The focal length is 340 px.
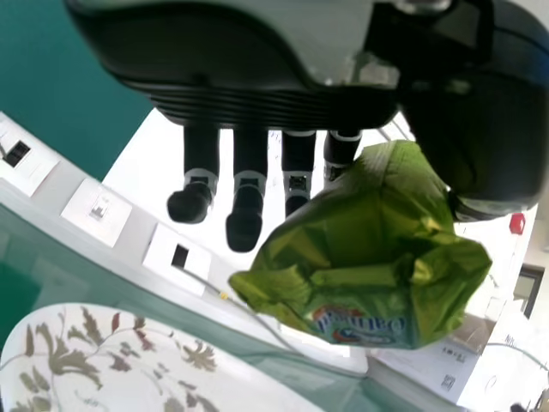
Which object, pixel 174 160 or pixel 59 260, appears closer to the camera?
pixel 59 260

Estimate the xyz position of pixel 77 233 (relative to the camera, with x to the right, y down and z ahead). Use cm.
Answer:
(-24.0, 4.4, 35.3)

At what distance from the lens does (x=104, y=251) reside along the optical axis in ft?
1.205

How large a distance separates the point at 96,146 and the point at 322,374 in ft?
1.677

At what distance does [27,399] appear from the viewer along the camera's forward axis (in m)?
0.105

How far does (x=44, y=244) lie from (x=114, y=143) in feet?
0.590

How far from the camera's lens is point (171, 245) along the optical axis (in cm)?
44.7

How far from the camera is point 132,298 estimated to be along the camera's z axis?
0.373m

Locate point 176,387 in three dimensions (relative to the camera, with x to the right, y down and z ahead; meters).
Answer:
(-0.073, 0.134, 0.207)

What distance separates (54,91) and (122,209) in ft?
0.642

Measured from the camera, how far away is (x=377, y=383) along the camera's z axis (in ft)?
1.964

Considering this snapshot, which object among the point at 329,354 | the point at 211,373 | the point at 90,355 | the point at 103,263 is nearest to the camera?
the point at 90,355

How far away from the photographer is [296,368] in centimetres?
49.3

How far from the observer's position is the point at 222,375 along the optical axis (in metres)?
0.270

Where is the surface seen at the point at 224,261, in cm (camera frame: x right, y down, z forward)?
(-8.6, 9.9, 50.4)

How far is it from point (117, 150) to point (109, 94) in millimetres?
84

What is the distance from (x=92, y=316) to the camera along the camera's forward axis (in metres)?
0.215

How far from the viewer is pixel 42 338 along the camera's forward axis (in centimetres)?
15.0

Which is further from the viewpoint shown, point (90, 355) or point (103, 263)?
point (103, 263)

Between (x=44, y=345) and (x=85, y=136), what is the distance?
346 millimetres

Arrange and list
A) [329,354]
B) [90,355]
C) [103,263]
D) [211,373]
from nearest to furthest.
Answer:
[90,355], [211,373], [103,263], [329,354]

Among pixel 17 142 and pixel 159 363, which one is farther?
pixel 17 142

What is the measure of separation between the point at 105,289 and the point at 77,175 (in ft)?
0.504
